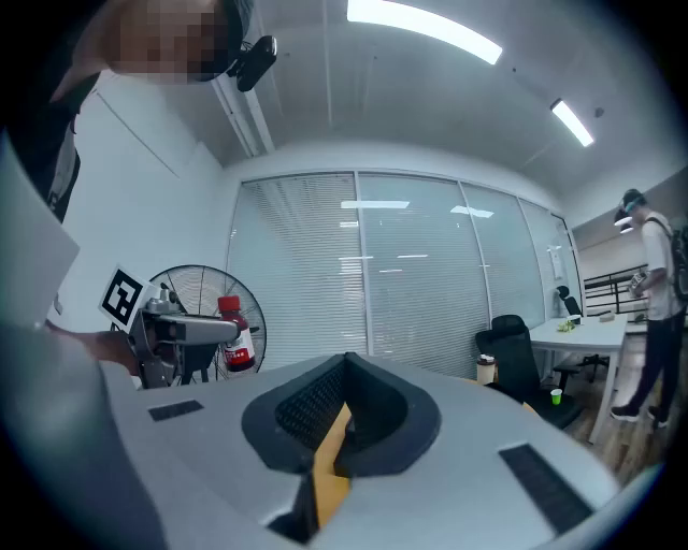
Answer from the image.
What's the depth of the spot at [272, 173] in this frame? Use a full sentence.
In this image, the depth of the spot at [272, 173] is roughly 50 in.
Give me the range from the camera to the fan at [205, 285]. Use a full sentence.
The distance from the camera to the fan at [205, 285] comes out to 28 in.
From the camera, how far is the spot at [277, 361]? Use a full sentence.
In this image, the depth of the spot at [277, 361] is roughly 40 in.
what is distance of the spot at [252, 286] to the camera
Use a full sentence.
From the viewpoint of this photo, the spot at [252, 286] is 43 in away.
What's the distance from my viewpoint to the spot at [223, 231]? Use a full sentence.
The distance between the lens and the spot at [223, 231] is 45 in.
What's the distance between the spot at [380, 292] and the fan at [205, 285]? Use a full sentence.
The distance separating the spot at [380, 292] and the fan at [205, 285] is roughly 42 in.
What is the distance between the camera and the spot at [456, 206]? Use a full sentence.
The scene depth at the spot at [456, 206] is 51 in.
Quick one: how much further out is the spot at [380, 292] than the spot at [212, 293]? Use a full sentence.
Compared with the spot at [212, 293], the spot at [380, 292] is farther from the lens by 15 in.
